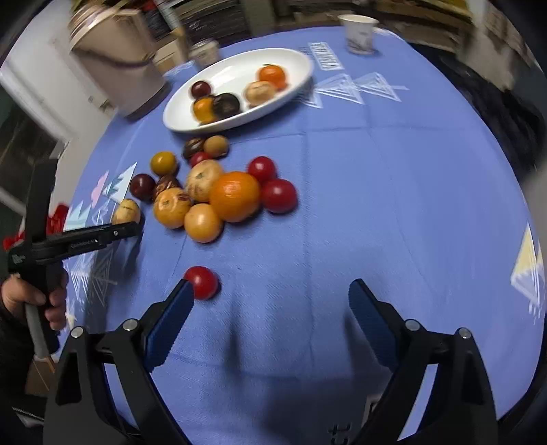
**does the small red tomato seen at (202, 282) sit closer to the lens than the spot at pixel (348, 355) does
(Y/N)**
N

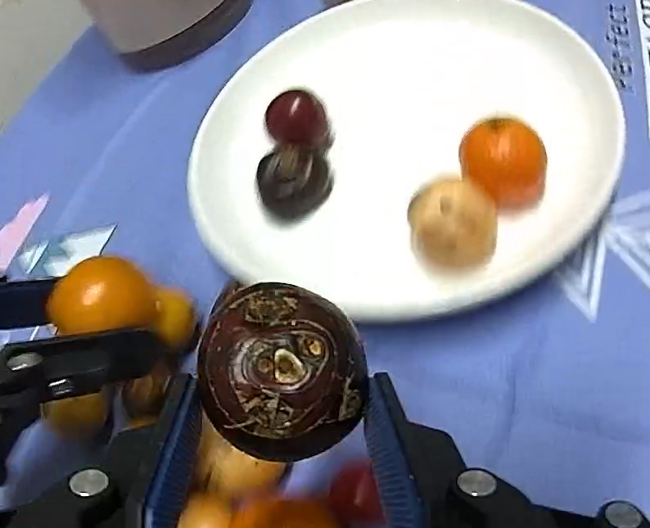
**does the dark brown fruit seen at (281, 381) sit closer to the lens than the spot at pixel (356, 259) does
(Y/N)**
Y

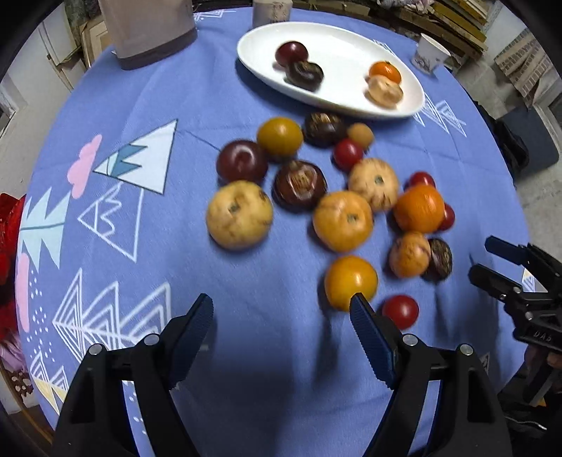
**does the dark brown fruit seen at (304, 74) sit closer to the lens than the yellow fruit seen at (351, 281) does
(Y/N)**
N

